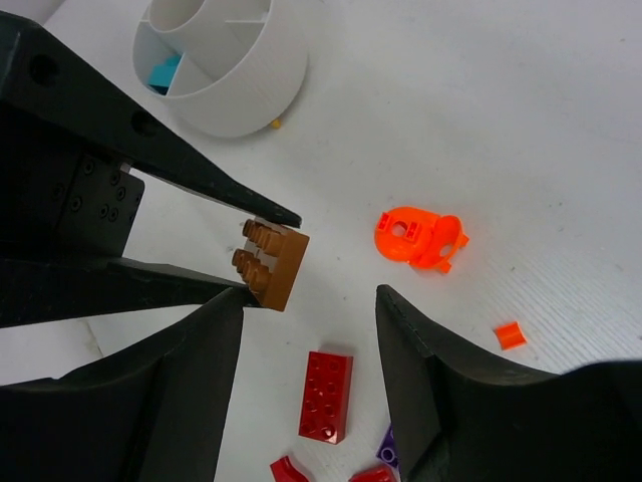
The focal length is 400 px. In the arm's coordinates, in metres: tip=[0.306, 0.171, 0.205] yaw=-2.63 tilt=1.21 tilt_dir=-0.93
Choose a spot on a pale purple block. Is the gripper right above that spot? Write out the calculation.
Pale purple block: at (386, 454)
Spot straight below the gripper: (394, 335)
Offset right in the image ≈ -0.008 m
Offset up in the image ≈ -0.083 m
Image right, in the arm's axes = (cos(yaw), sin(yaw)) = (cos(-2.63), sin(-2.63)) = (-0.872, -0.490)
Image up, in the arm's axes = (-sin(yaw), cos(yaw)) = (0.490, -0.872)
Move = offset right × image right + offset up × image up = -0.008 × (-0.872, -0.490) + (-0.083) × (0.490, -0.872) = (-0.034, 0.076) m
Target = tip + move = (0.306, 0.171) + (-0.034, 0.076) = (0.272, 0.247) m
Distance to move = √((-0.034)² + 0.076²) = 0.083 m
Lined up (within 0.02 m)? 0.083 ≥ 0.02, so no
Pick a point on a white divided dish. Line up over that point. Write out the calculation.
White divided dish: at (239, 74)
Spot straight below the gripper: (394, 335)
Offset right in the image ≈ -0.093 m
Offset up in the image ≈ 0.199 m
Image right, in the arm's axes = (cos(yaw), sin(yaw)) = (cos(-2.63), sin(-2.63)) = (-0.872, -0.490)
Image up, in the arm's axes = (-sin(yaw), cos(yaw)) = (0.490, -0.872)
Move = offset right × image right + offset up × image up = -0.093 × (-0.872, -0.490) + 0.199 × (0.490, -0.872) = (0.179, -0.128) m
Target = tip + move = (0.306, 0.171) + (0.179, -0.128) = (0.485, 0.043) m
Distance to move = √(0.179² + (-0.128)²) = 0.220 m
Already lined up (within 0.02 m)? 0.220 ≥ 0.02, so no
